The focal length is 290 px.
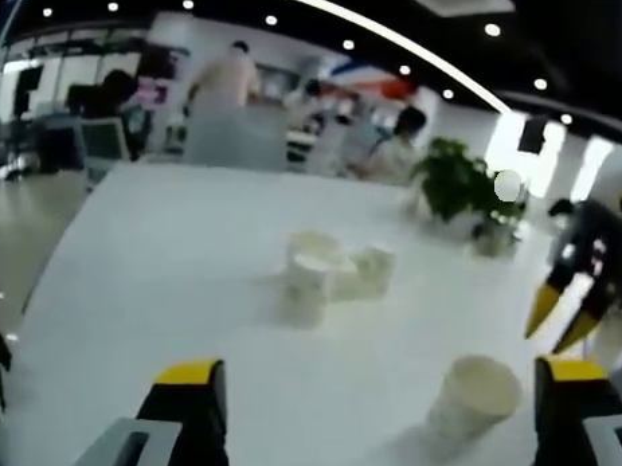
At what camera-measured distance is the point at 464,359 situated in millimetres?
207

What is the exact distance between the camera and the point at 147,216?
557 millimetres

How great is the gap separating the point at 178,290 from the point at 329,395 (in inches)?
9.84

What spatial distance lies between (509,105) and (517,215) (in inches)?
219.38

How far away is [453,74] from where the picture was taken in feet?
12.66

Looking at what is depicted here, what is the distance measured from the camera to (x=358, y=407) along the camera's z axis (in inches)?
9.95

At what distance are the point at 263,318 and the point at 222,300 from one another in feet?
0.22

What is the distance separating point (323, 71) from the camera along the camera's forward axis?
491.0cm

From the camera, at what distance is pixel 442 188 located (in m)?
0.81

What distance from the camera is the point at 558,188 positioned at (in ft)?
12.11

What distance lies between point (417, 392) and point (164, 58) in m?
3.17

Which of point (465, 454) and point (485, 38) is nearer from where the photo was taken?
point (465, 454)

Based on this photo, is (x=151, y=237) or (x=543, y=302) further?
(x=151, y=237)

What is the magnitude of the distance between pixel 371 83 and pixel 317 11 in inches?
77.52

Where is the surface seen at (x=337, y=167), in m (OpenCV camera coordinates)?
(0.232, -0.595, 2.543)

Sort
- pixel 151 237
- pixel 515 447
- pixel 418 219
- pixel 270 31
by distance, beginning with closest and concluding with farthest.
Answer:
1. pixel 515 447
2. pixel 151 237
3. pixel 418 219
4. pixel 270 31

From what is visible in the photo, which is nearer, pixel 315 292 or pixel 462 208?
pixel 315 292

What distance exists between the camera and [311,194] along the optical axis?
981 millimetres

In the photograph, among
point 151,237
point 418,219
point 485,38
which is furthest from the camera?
point 485,38

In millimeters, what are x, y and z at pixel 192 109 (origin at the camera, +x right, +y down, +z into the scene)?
(-493, -480, 998)

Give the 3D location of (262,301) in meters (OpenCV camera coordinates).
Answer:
(-0.071, 0.095, 0.395)

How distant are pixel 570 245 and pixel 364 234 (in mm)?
562

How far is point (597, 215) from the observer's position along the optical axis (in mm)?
151
